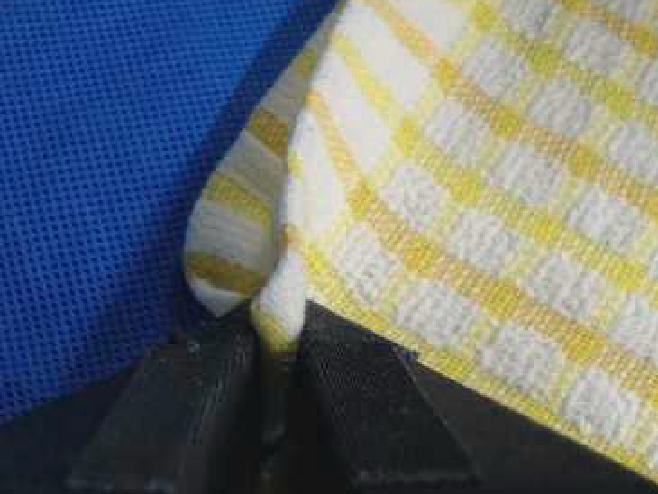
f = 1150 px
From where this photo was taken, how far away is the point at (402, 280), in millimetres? Looks like 180 mm.
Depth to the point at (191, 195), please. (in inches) The camera is 7.0 in from the point at (191, 195).
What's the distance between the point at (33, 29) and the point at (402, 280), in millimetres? It's about 74 mm.
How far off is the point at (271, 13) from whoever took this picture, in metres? That's 0.194 m.
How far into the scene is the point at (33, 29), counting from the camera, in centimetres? It's roughly 18.9 cm from the lens.
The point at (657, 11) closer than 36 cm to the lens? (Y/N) Y
